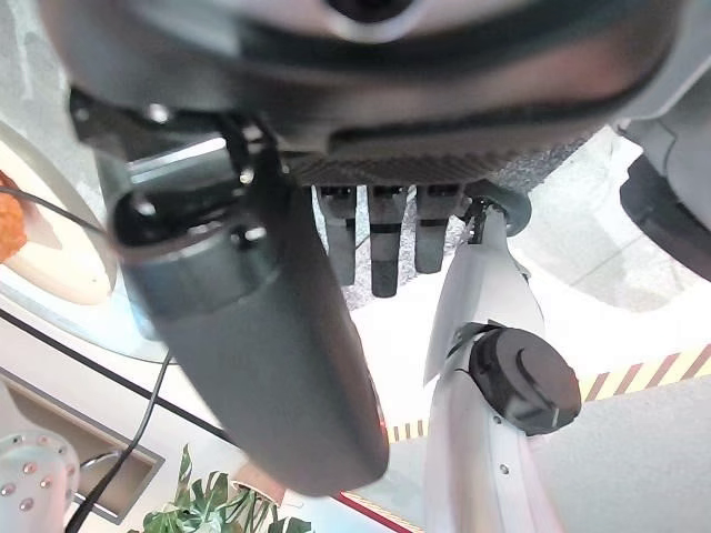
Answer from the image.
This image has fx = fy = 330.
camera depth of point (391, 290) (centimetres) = 17
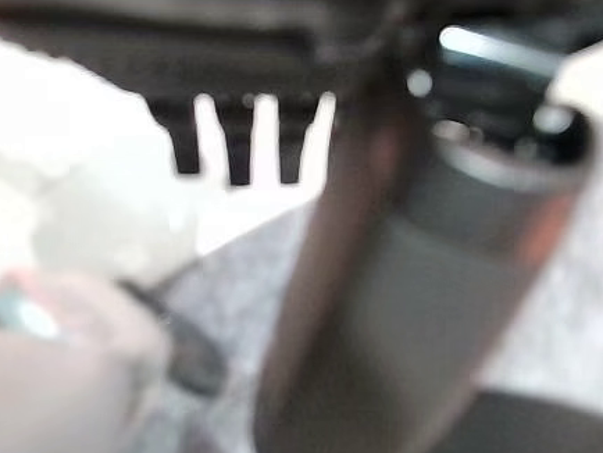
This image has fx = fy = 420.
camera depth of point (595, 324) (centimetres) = 61
